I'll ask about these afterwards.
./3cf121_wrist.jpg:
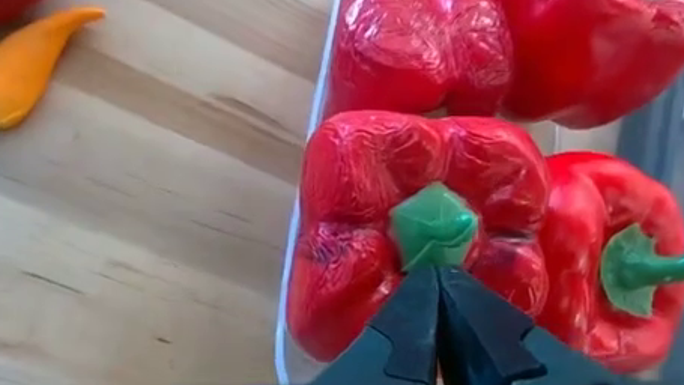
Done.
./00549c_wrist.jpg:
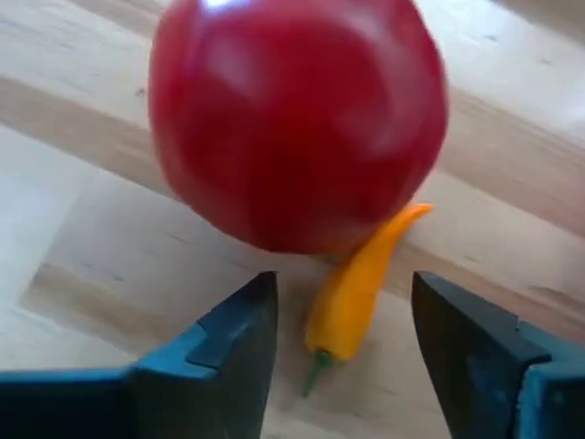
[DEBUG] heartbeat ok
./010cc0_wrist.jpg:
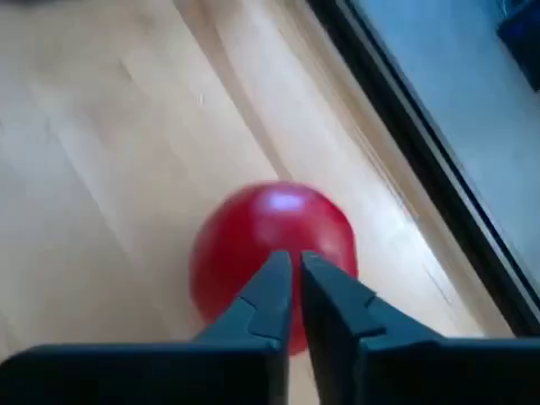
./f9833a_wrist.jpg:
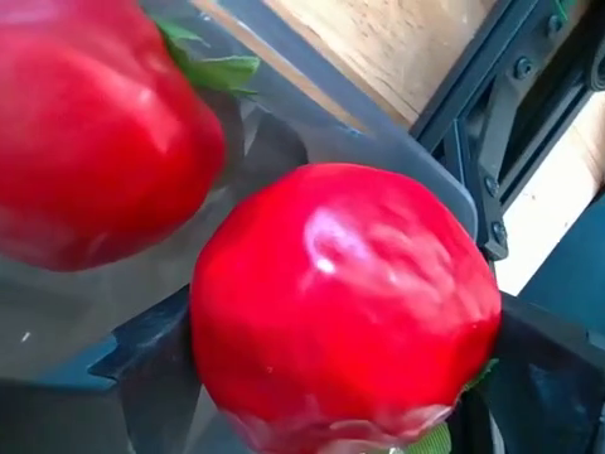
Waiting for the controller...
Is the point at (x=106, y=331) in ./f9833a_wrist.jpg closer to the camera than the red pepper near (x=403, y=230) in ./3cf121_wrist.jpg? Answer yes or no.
no
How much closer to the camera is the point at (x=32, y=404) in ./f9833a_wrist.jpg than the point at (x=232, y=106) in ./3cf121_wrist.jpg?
16cm
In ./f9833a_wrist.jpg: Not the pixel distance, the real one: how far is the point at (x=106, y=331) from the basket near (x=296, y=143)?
11cm
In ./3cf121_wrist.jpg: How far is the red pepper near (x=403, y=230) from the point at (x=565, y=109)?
10cm
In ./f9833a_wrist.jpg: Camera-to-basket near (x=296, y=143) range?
17cm
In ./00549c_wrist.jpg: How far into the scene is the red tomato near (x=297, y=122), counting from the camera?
7cm
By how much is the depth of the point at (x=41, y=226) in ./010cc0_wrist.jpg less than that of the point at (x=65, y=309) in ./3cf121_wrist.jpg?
3cm
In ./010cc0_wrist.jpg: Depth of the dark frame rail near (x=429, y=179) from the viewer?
24cm
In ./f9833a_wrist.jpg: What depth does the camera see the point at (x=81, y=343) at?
17cm
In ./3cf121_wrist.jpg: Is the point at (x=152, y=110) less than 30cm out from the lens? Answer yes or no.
yes
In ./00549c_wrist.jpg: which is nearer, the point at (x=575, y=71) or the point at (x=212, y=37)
the point at (x=212, y=37)
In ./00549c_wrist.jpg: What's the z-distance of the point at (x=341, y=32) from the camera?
7cm
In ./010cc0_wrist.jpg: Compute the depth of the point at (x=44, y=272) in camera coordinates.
14cm
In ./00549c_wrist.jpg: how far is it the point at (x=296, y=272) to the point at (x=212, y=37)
7cm
